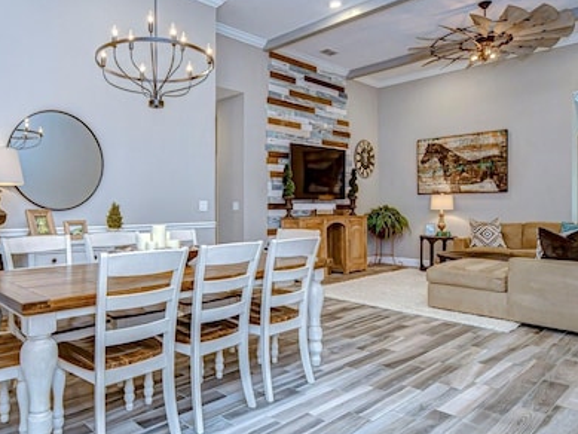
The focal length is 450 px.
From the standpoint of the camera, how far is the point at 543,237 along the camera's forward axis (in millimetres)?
4277

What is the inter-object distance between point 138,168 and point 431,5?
12.3 feet

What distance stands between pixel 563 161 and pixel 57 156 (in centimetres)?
642

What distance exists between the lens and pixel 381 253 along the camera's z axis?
8535 mm

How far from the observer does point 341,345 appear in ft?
11.7

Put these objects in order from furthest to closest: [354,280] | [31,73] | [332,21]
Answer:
1. [354,280]
2. [332,21]
3. [31,73]

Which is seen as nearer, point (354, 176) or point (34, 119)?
point (34, 119)

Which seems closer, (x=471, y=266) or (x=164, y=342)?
(x=164, y=342)

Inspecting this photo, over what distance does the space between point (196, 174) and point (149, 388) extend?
105 inches

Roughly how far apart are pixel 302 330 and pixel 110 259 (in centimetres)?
149

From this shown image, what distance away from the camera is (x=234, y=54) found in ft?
18.9

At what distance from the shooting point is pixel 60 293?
1772mm

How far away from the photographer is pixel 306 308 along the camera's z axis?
3.00m

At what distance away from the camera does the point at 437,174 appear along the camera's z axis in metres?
7.84

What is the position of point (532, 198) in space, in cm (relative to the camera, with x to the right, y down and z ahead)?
(339, -28, 693)

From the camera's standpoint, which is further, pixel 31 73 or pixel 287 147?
pixel 287 147

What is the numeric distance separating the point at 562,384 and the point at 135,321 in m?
2.57

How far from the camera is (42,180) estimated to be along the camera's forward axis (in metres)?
3.45

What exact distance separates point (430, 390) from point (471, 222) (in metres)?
4.76

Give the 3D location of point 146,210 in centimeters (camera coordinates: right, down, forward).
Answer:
(-139, -6, 420)

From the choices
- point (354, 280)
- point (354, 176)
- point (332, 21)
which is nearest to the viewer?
point (332, 21)

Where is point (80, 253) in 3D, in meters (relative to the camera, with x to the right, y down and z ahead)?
(-1.73, 0.31, 3.54)

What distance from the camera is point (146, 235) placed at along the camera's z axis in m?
2.52
